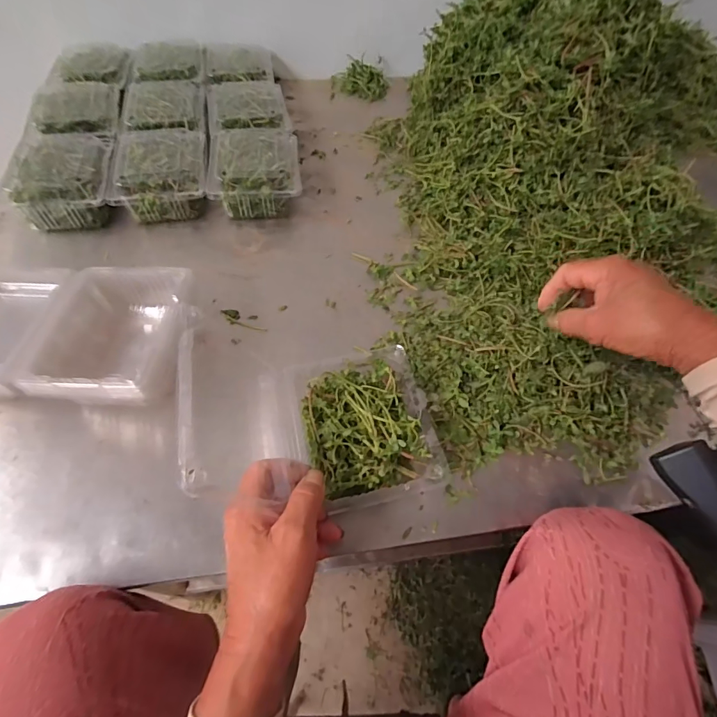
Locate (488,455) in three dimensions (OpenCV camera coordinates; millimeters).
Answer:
(116, 87, 371)

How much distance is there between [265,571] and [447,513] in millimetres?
163

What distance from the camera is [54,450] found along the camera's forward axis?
36.4 cm

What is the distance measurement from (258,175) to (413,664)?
103.3cm

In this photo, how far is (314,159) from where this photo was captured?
0.63m

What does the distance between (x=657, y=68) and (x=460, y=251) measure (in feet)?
1.61

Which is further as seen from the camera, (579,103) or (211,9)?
(211,9)

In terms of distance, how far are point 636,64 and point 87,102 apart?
778 mm

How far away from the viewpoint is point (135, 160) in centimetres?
50.1

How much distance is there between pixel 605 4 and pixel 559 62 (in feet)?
0.32

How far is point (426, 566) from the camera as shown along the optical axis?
0.99 meters

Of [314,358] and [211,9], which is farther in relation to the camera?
[211,9]

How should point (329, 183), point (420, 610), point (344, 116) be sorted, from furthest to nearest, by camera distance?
1. point (420, 610)
2. point (344, 116)
3. point (329, 183)

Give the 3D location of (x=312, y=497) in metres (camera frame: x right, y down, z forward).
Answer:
(-0.031, 0.095, 0.284)

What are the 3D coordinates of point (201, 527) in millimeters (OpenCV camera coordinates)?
(-128, 138, 338)

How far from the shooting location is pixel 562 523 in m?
0.30

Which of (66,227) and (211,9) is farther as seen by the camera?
(211,9)

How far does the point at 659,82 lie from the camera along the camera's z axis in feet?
2.17

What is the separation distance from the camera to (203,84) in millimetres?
629

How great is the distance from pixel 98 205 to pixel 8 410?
0.817 ft

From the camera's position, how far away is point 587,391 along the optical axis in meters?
0.39

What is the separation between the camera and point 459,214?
55.4 centimetres

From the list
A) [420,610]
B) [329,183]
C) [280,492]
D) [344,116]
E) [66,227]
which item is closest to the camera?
[280,492]
